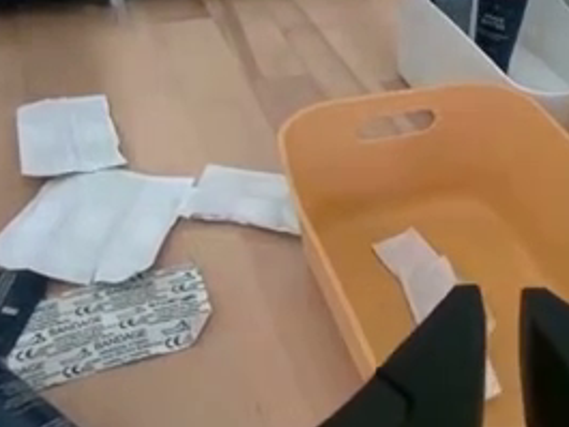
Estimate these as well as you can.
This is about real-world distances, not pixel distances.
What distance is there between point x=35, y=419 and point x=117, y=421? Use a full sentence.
Point x=117, y=421 lies at a distance from point x=35, y=419 of about 3.4 centimeters.
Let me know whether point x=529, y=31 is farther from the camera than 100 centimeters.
no
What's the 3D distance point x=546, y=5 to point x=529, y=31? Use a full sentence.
As the crow flies, point x=546, y=5 to point x=529, y=31 is 2.7 centimeters.
